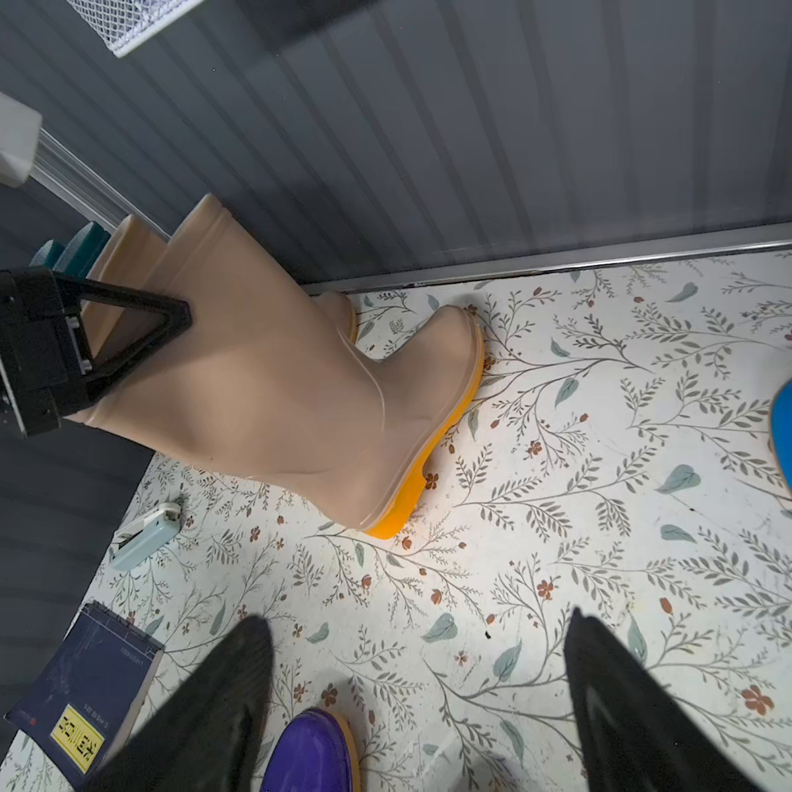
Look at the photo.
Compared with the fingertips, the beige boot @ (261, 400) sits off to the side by 112 millimeters left.
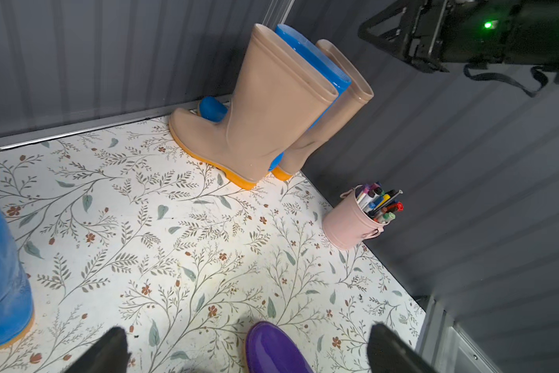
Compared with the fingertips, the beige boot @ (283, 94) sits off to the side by 63 millimeters right.
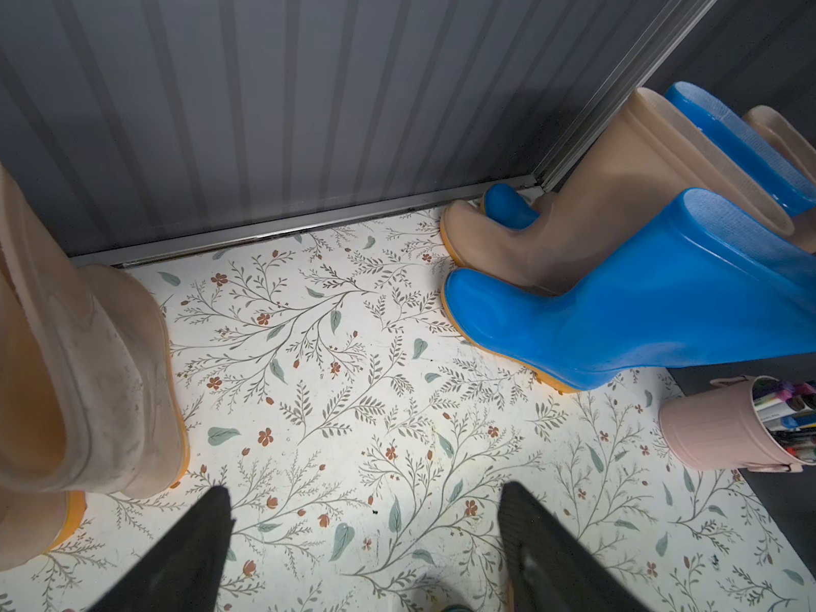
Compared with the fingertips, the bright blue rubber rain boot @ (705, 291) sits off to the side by 275 millimeters right.
